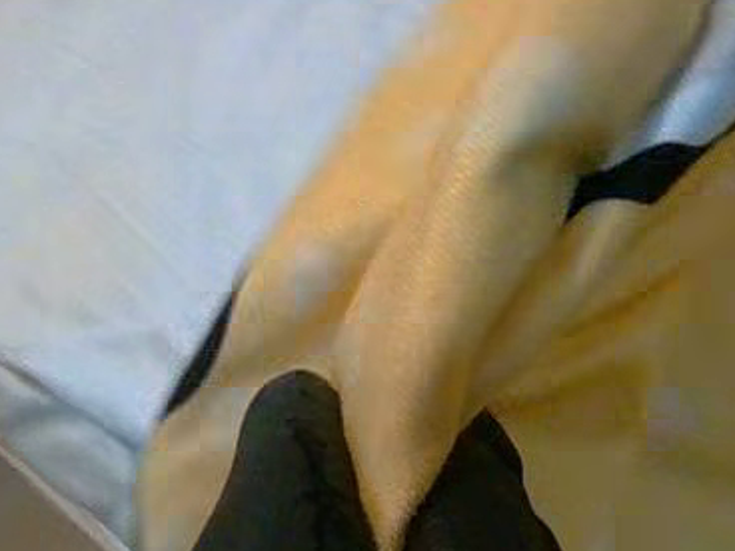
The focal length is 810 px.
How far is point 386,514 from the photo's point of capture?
0.219 ft

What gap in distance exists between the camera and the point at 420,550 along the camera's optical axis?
64mm

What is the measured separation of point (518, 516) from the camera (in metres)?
0.066

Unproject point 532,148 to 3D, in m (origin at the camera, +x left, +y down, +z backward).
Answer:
(-0.015, -0.011, -0.078)

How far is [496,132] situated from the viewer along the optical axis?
0.256ft

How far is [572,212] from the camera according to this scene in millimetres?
81

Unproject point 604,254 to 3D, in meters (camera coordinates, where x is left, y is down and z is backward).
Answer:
(-0.022, -0.002, -0.080)

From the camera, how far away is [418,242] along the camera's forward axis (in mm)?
76

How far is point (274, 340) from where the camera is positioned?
0.123 m

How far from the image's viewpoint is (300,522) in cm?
6.3

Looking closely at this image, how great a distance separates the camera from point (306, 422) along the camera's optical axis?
0.237 feet

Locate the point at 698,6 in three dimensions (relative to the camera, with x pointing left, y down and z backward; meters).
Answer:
(-0.035, -0.028, -0.093)
